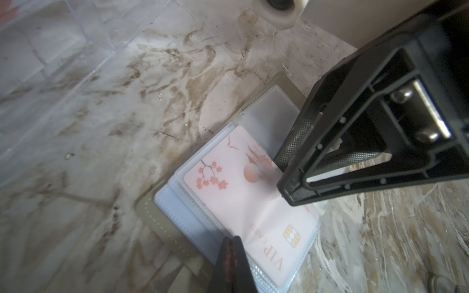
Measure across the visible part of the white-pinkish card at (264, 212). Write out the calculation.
True size ≈ 8.4 cm
Endpoints: (210, 150), (301, 254)
Size in the image = √((301 − 210)² + (254 − 150)²) = 138 px
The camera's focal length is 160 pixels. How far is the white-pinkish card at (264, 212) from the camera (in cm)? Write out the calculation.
Distance from the camera = focal length × true size ÷ size in the image = 160 × 8.4 ÷ 138 = 9.7 cm
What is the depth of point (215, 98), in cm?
13.8
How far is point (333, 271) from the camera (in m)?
0.123
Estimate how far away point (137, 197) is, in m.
0.094
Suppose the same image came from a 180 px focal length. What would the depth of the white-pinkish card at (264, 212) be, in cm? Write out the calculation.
Distance from the camera = focal length × true size ÷ size in the image = 180 × 8.4 ÷ 138 = 11.0 cm
